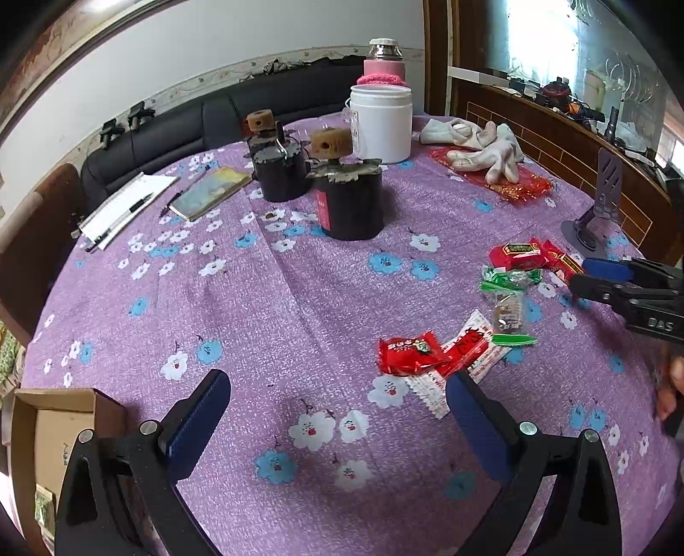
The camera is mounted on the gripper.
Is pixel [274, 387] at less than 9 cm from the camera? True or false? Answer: False
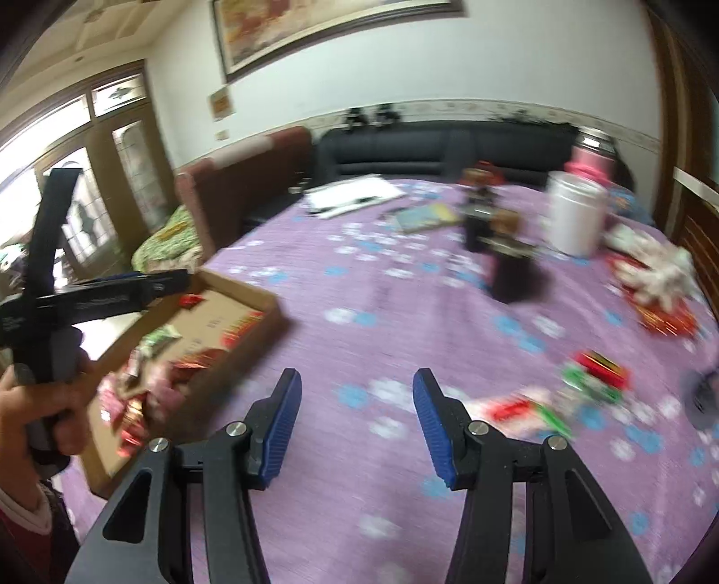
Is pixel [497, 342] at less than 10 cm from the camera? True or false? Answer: False
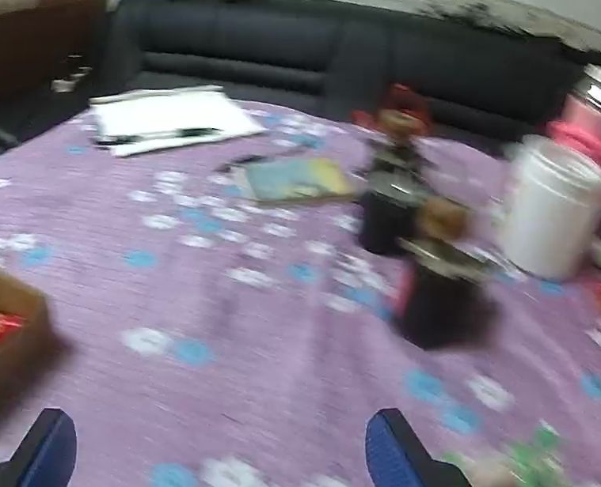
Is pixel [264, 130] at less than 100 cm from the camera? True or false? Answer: True
